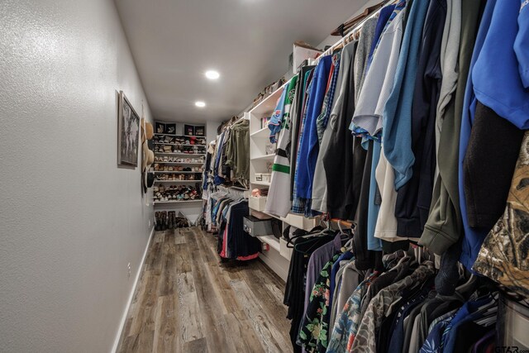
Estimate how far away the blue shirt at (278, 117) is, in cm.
134.3
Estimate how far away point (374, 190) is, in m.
0.68
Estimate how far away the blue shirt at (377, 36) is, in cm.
77.1
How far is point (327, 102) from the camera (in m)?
0.93
